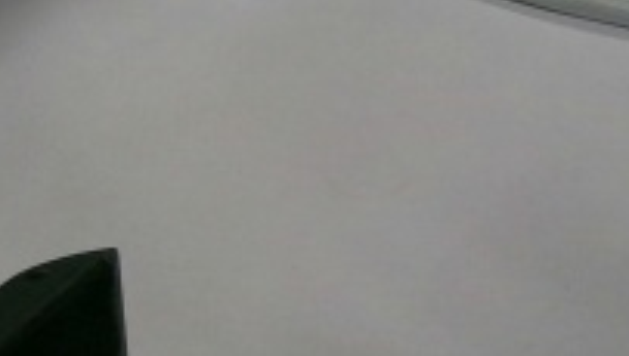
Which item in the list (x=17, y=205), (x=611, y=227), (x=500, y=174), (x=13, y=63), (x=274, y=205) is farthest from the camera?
(x=13, y=63)

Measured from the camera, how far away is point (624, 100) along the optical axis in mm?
209

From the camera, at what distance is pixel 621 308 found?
164 mm

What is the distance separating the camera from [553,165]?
202 mm

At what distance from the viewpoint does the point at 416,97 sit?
0.801 ft

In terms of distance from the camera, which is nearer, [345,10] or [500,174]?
[500,174]

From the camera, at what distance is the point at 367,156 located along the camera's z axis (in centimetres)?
23.3

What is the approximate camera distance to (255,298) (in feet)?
0.69

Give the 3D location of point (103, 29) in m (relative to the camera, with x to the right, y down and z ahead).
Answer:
(-0.106, -0.075, 0.359)

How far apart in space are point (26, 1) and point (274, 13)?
18.0 centimetres

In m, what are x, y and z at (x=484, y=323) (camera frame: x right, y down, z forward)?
(0.046, 0.039, 0.175)

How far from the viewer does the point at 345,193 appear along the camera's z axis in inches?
8.84

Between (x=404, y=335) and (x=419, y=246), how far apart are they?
0.03 m

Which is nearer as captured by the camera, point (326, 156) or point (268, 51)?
point (326, 156)

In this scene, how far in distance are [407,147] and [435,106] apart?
0.02m

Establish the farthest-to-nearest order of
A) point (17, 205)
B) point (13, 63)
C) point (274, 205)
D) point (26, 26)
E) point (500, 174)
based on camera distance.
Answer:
point (26, 26) → point (13, 63) → point (17, 205) → point (274, 205) → point (500, 174)

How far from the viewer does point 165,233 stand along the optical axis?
0.794ft

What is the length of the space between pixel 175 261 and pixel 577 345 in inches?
5.23

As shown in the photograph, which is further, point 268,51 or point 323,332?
point 268,51

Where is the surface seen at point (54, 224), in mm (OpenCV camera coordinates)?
(-99, 18, 267)

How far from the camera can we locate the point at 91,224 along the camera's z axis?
259 mm

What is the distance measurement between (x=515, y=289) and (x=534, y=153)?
5.0cm

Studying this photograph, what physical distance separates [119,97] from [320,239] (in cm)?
14.2
